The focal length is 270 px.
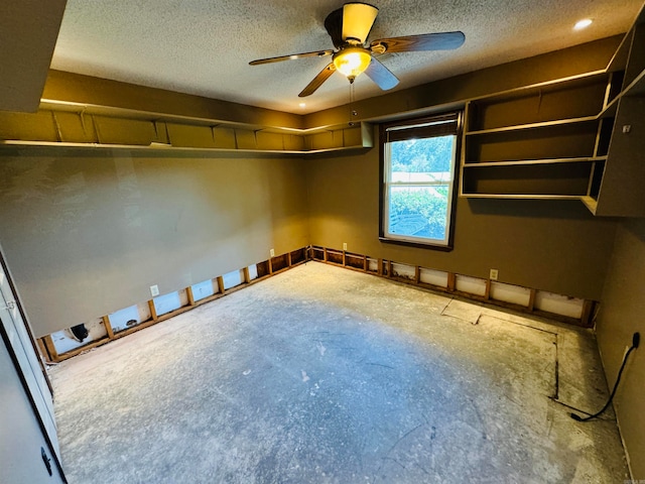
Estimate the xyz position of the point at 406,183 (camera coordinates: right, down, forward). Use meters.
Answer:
(1.16, -0.81, 3.65)

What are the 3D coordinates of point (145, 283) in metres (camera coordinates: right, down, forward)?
(-2.00, 0.47, 2.99)

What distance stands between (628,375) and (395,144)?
10.1 feet

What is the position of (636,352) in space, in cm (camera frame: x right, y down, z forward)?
(183, 64, 154)

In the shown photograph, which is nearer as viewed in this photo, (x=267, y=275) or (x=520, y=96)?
(x=520, y=96)

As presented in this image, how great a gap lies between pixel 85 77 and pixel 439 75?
3416 millimetres

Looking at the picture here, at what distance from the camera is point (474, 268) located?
3.23 m

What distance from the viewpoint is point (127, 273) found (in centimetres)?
285

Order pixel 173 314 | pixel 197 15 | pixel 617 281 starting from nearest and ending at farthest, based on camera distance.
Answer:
pixel 197 15
pixel 617 281
pixel 173 314

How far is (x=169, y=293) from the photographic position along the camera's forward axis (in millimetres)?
3266

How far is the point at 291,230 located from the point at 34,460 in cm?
373

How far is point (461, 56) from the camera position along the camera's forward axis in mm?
2396

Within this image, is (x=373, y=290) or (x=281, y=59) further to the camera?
(x=373, y=290)

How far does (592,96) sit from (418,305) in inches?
99.1

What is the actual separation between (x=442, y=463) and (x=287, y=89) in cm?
358

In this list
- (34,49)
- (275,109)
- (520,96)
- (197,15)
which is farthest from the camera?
(275,109)

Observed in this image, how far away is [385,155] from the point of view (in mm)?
3727

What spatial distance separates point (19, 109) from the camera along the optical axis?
0.96 metres

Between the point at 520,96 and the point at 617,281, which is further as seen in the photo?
the point at 520,96

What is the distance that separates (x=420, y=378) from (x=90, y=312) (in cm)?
316

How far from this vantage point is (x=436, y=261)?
3523mm

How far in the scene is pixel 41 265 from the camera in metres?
2.34

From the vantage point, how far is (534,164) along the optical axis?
2637mm
